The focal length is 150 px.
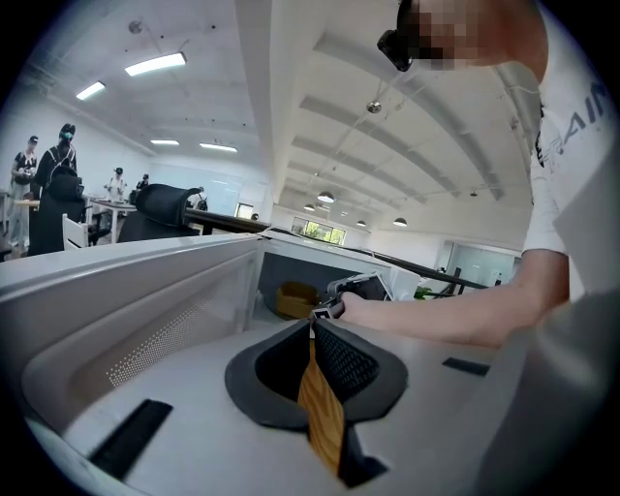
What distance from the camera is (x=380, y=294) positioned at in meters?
0.279

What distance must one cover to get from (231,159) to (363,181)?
483.0 centimetres

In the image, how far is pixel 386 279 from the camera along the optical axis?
0.366 meters

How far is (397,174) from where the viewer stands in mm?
4216

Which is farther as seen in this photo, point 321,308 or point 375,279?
point 375,279

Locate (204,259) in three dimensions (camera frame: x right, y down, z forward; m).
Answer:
(-0.092, 0.010, 0.110)

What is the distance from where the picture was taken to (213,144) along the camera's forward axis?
3262mm

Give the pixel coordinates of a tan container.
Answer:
(296,298)

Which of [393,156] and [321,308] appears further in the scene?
[393,156]

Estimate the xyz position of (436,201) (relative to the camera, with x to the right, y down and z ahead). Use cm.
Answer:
(483.8, -180.2, 457.9)

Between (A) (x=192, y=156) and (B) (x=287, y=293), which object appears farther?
(A) (x=192, y=156)

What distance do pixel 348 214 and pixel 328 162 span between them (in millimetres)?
2885

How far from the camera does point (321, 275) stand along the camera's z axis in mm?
579

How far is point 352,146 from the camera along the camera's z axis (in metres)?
3.576

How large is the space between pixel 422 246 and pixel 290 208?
5.866 meters

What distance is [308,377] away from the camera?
25.6 centimetres

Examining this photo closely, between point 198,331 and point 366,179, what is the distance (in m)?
5.863

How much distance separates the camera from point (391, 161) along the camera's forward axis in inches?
142.58
